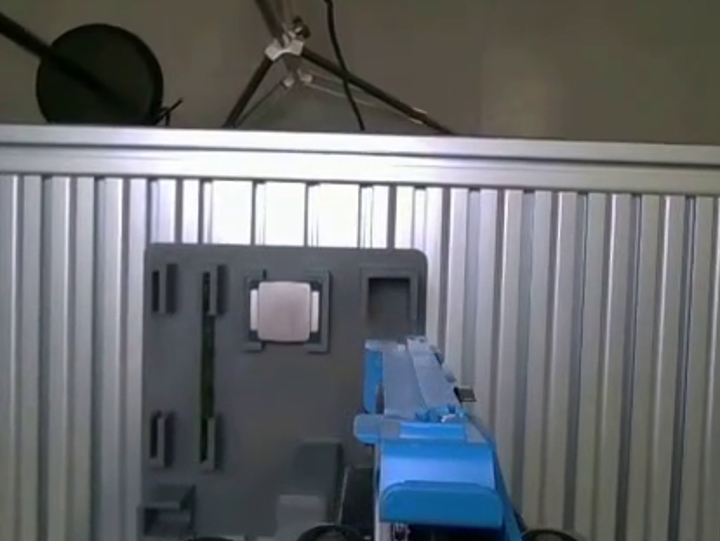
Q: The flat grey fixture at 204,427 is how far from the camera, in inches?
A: ~19.2 in
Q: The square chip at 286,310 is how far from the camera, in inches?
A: ~19.2 in
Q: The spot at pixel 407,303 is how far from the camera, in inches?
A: ~19.6 in
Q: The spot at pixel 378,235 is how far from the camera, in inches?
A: ~20.0 in
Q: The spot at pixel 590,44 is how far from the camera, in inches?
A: ~51.1 in
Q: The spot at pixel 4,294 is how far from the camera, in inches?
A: ~19.9 in
